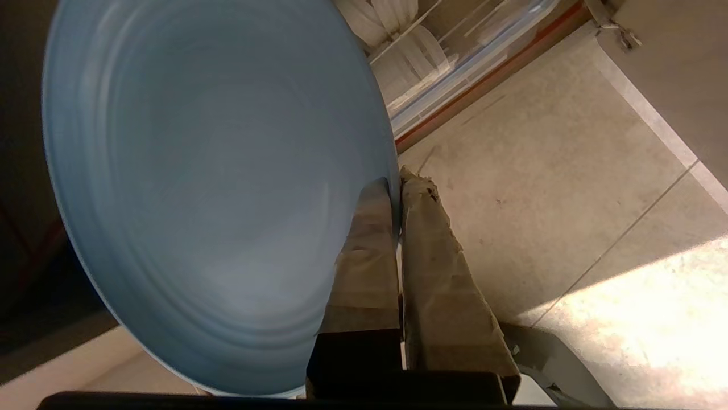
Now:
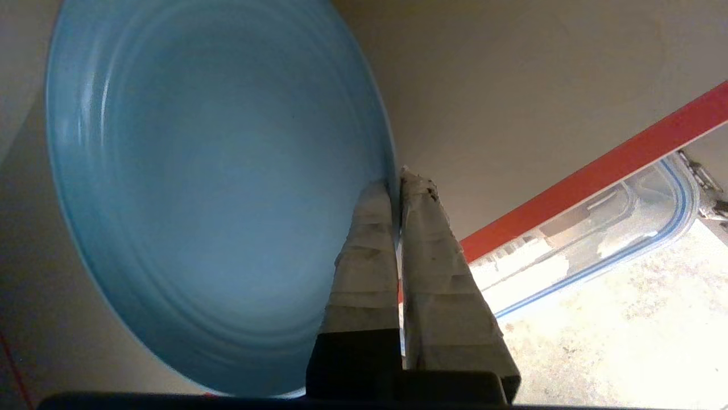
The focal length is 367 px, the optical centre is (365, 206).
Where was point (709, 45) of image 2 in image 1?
out of view
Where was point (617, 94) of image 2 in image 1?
out of view
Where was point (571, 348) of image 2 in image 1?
[503, 200]
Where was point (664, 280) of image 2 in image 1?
[582, 127]
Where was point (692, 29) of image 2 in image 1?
out of view
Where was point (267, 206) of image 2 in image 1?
out of view
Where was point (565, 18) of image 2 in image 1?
out of view
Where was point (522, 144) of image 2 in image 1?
out of view
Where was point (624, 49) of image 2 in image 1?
out of view
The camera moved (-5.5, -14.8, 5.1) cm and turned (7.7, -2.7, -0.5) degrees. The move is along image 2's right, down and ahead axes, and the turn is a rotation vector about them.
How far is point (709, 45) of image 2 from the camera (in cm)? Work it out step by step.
In image 1: out of view, so can't triangulate
Depth ~ 9.9 cm
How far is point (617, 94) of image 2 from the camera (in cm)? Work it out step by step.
In image 1: out of view, so can't triangulate
Depth ~ 11.0 cm
